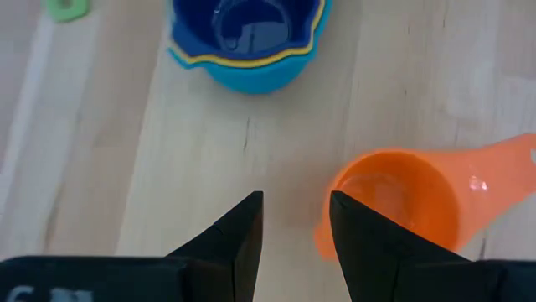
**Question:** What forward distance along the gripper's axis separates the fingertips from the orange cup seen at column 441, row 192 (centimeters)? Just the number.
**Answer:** 3.2

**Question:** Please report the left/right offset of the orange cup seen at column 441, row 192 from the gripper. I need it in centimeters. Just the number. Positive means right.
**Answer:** 8.1

